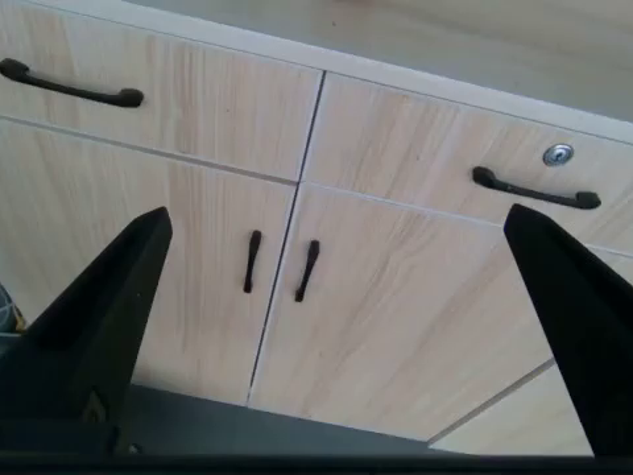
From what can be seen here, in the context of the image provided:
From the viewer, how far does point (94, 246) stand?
0.662 meters

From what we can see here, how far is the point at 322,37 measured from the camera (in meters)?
0.385

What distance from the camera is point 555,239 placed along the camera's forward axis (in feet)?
0.339

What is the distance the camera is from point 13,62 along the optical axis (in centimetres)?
41.7

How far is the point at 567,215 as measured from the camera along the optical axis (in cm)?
51.5

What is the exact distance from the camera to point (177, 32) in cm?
38.0
